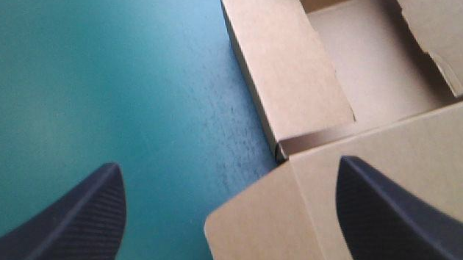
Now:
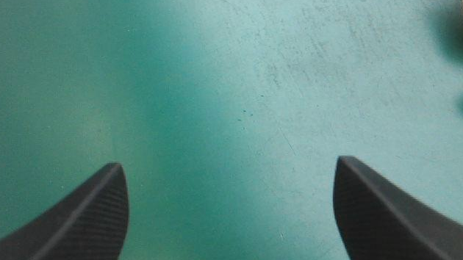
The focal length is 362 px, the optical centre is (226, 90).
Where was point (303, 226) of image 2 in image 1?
out of view
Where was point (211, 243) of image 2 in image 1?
out of view
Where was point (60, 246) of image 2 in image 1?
on the gripper
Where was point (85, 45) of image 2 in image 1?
[6, 138]
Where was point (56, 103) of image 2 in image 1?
out of view
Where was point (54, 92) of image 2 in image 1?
out of view
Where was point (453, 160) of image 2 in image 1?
out of view
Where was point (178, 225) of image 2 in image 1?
out of view
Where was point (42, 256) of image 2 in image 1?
on the gripper
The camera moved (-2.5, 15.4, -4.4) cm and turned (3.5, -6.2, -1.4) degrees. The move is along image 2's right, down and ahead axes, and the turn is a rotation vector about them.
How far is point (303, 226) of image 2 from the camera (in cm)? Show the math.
Same point in image 1: out of view, so can't triangulate
Estimated depth ≈ 38.3 cm
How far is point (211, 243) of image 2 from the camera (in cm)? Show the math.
Same point in image 1: out of view, so can't triangulate
Estimated depth ≈ 39.4 cm
